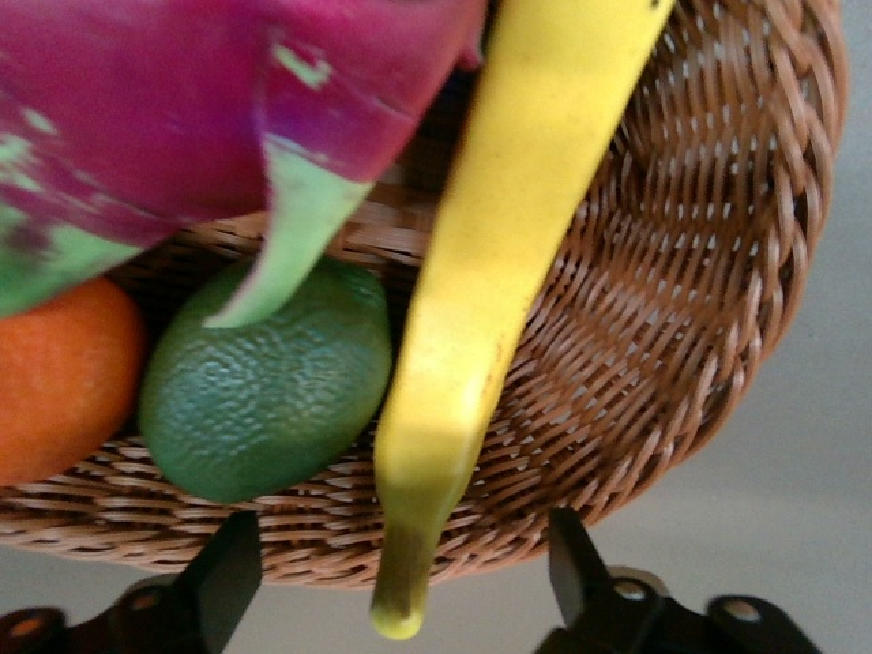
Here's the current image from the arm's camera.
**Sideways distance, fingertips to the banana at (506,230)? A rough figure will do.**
3 centimeters to the right.

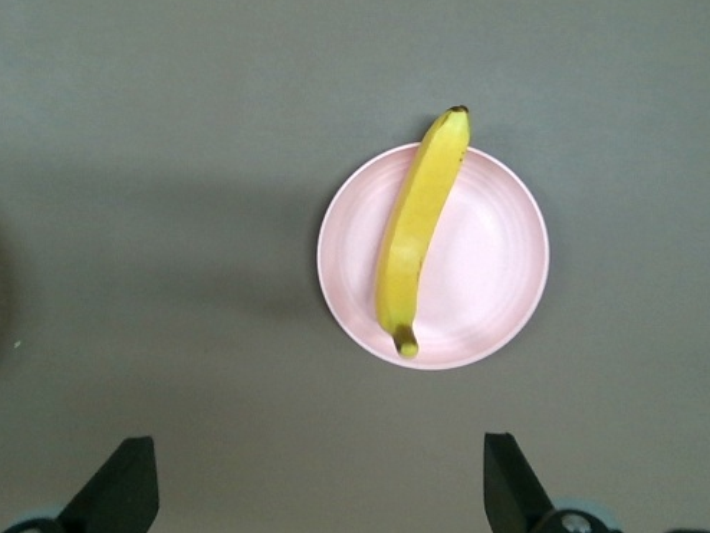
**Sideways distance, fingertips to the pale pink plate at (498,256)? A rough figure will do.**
14 centimeters to the right.

